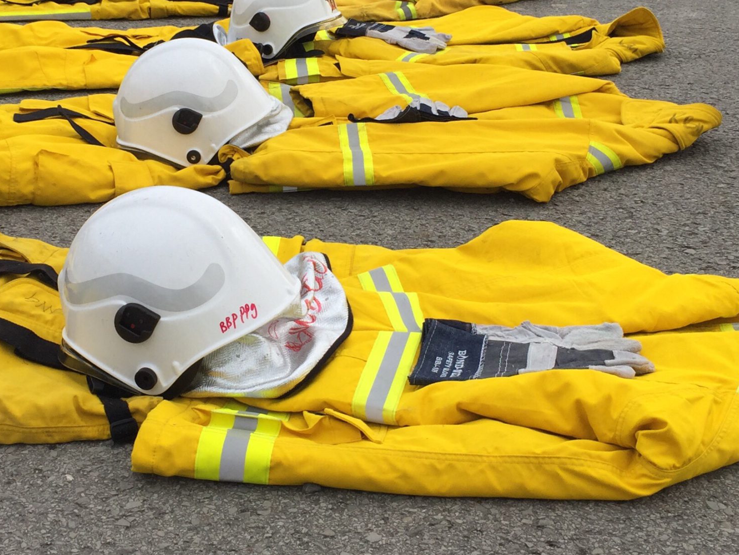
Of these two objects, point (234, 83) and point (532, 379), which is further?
point (234, 83)

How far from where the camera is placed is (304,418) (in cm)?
240

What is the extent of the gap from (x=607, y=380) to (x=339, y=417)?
56 centimetres

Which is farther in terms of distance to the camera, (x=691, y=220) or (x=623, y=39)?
(x=623, y=39)

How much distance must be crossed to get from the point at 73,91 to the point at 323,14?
44.9 inches

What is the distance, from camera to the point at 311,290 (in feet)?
9.11

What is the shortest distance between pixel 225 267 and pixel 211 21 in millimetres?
3604

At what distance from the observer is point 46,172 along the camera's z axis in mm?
3685

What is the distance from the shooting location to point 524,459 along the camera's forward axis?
2293 mm

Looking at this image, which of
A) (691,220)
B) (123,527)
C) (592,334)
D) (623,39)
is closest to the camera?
(123,527)

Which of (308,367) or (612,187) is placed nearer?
(308,367)

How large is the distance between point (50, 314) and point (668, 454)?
60.1 inches

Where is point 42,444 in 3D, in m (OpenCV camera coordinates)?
(-0.73, 0.37, 2.48)

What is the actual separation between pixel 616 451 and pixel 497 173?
157cm

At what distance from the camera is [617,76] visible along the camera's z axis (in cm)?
501

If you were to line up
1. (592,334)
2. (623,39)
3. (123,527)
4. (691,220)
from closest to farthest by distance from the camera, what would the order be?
(123,527)
(592,334)
(691,220)
(623,39)

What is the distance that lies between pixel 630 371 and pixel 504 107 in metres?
1.94

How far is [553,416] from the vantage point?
2.34 meters

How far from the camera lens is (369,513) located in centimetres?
227

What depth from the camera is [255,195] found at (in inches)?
150

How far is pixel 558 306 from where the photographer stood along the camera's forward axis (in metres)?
2.83

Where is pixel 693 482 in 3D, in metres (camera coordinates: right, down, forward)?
(0.66, 0.42, 2.35)

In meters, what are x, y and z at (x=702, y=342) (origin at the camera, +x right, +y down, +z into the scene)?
(0.76, 0.15, 2.61)
